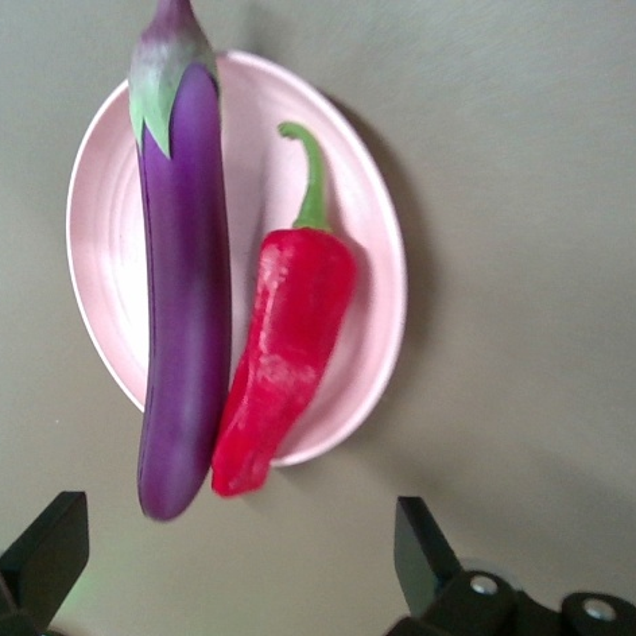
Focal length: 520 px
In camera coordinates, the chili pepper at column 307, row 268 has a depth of 0.208 m.
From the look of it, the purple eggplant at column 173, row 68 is 0.195 m from the camera.
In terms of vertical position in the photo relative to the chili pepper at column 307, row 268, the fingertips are further down.
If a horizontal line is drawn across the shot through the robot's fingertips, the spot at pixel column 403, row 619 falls below it.
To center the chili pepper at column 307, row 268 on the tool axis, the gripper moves 0.023 m to the right and 0.082 m up.
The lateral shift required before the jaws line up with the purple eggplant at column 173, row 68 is 0.028 m to the left.
